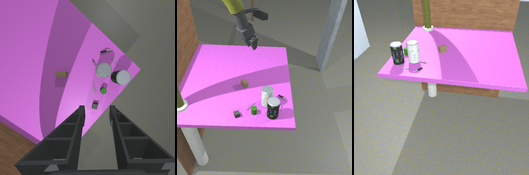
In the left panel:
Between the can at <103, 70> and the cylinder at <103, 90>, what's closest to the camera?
can

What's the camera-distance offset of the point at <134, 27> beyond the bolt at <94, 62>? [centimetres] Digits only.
61.1

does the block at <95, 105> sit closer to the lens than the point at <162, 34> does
yep

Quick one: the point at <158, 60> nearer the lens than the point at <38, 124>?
nope

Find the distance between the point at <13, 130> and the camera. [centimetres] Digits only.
56.6

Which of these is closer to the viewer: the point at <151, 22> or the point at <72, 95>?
point at <72, 95>

